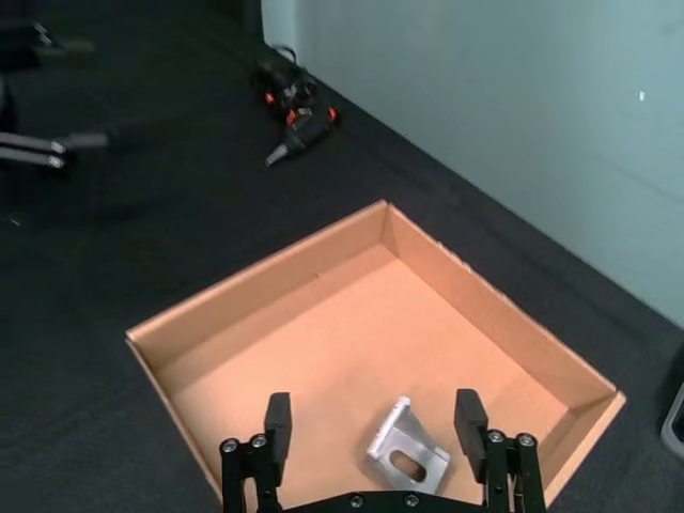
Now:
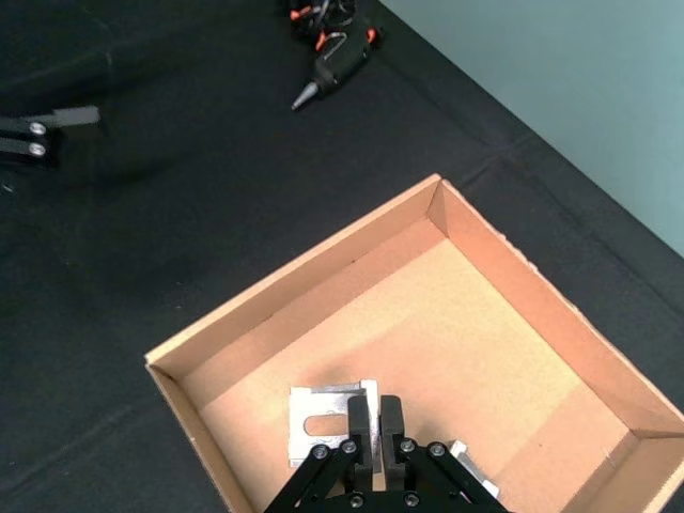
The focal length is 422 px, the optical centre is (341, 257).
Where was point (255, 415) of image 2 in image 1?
[226, 400]
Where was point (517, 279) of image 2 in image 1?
[456, 281]
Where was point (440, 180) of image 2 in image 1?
[387, 205]
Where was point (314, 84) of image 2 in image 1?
[284, 146]
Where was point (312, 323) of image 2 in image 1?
[280, 324]
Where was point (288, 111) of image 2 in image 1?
[262, 168]
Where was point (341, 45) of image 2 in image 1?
[308, 120]
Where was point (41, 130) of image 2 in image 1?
[59, 149]
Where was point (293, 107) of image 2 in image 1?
[267, 163]
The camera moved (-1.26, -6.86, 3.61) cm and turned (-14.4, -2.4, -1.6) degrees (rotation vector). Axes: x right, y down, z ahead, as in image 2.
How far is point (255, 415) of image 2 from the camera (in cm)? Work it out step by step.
In image 1: (226, 400)
Lens distortion: small
Corrected for the turn = (226, 400) rotated by (14.4, 2.4, 1.6) degrees = (248, 285)
Parallax in y = 285 - 415 = -130 px
Pixels from centre = 285 - 257 = 28 px
Depth = (focal length × move down - pixels from centre × move ahead) / parallax = (422 × (-6.86) - 28 × 3.61) / (-130) = (-2894.92 - 101.08) / (-130) = -2996 / (-130) = 23.0 cm
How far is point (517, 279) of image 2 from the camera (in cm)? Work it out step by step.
In image 1: (456, 281)
Lens distortion: small
Corrected for the turn = (456, 281) rotated by (14.4, 2.4, 1.6) degrees = (478, 177)
Parallax in y = 177 - 279 = -102 px
Pixels from centre = 177 - 257 = -80 px
Depth = (focal length × move down - pixels from centre × move ahead) / parallax = (422 × (-6.86) - (-80) × 3.61) / (-102) = (-2894.92 - (-288.8)) / (-102) = -2606.12 / (-102) = 25.6 cm
